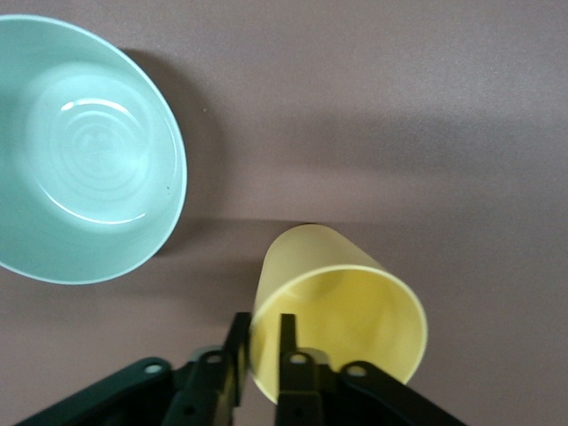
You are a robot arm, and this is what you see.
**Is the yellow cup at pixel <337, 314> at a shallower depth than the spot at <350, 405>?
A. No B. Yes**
A. No

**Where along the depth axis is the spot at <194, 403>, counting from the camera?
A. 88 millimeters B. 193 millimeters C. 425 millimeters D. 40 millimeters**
A. 88 millimeters

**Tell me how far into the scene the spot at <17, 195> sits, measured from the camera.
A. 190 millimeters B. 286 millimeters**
A. 190 millimeters

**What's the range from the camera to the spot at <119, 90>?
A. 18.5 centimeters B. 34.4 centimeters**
A. 18.5 centimeters

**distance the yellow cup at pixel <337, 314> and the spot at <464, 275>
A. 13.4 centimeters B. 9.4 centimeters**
B. 9.4 centimeters

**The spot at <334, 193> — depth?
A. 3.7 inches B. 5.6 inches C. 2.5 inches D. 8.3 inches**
D. 8.3 inches

